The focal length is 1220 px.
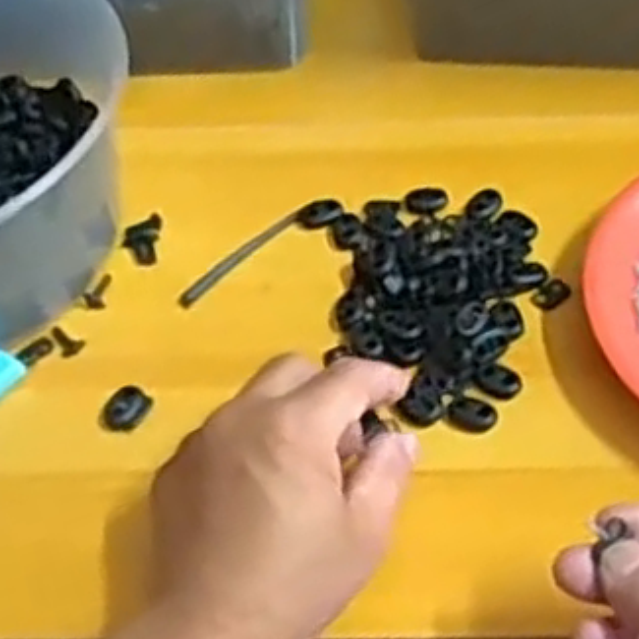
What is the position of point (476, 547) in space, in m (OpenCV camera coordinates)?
(0.064, 0.092, 0.495)

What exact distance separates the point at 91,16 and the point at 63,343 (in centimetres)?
16.4

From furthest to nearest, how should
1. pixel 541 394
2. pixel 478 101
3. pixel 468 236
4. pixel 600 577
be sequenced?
pixel 478 101, pixel 468 236, pixel 541 394, pixel 600 577

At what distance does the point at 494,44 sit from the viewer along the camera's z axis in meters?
0.67

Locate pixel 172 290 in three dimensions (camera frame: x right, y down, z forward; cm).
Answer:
(-7.2, -1.5, 60.5)

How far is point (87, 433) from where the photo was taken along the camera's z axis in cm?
55.3

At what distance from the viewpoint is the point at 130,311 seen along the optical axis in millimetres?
596

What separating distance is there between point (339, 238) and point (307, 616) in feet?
0.73

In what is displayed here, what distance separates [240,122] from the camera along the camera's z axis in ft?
2.16

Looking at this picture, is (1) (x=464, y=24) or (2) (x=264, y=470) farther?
(1) (x=464, y=24)

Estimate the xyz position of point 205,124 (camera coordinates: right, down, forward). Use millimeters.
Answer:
(-61, -105, 658)

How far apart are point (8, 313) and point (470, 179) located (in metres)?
0.24

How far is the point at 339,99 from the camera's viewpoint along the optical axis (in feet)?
2.17

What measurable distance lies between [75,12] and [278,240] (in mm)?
155

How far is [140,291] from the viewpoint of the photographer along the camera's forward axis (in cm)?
60.4

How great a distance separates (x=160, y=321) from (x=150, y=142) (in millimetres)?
112

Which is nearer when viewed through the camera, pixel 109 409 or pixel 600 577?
pixel 600 577

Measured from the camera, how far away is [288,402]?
0.46m

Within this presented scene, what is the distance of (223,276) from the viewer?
0.61 m

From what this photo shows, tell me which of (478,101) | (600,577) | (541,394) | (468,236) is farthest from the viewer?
(478,101)

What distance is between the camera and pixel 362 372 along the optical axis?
494mm

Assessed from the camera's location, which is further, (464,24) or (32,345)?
(464,24)

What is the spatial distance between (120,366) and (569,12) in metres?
0.30
